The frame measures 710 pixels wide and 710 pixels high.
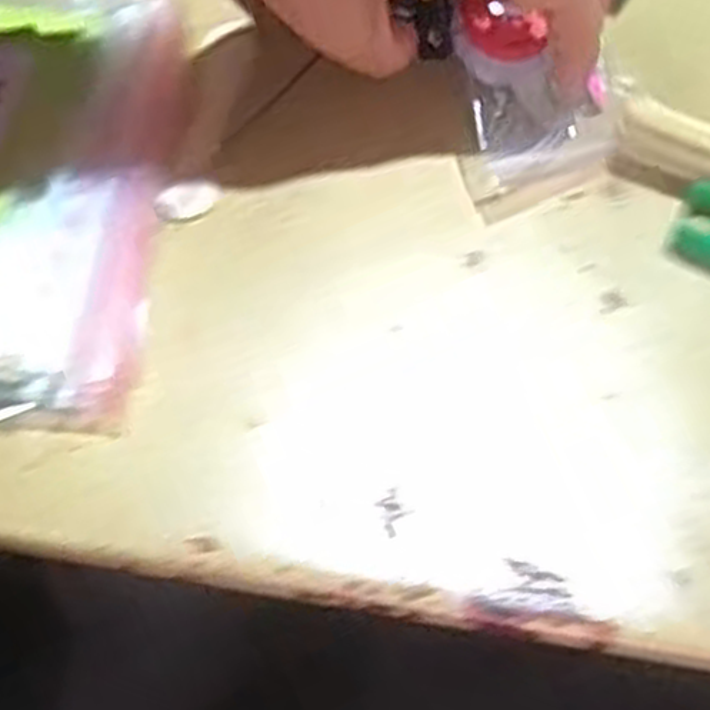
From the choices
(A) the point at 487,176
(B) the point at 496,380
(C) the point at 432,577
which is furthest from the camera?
(A) the point at 487,176

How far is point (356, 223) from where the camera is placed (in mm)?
375

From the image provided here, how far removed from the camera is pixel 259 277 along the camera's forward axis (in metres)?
0.362

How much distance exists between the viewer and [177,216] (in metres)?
0.368

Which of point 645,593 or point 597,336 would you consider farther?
point 597,336

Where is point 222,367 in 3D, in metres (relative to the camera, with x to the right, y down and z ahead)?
(-0.042, 0.004, 0.343)

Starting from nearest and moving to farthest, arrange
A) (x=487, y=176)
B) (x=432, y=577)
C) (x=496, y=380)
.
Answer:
(x=432, y=577), (x=496, y=380), (x=487, y=176)

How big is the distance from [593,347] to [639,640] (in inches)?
3.77

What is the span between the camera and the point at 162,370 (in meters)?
0.340

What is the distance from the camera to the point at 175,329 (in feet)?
1.142

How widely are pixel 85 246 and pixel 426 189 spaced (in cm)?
11.9

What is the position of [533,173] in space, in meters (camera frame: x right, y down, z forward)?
(0.062, -0.063, 0.383)

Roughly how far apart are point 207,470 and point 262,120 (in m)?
0.135

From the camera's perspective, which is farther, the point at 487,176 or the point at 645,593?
the point at 487,176

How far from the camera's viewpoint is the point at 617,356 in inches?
13.90

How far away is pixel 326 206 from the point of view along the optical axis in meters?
0.378

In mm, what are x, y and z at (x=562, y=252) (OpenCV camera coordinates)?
(70, -35, 372)

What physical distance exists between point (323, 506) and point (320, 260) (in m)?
0.090

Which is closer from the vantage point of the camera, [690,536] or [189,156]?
[690,536]

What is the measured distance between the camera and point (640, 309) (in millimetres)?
362

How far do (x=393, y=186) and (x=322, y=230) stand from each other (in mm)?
31

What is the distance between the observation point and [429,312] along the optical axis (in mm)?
359
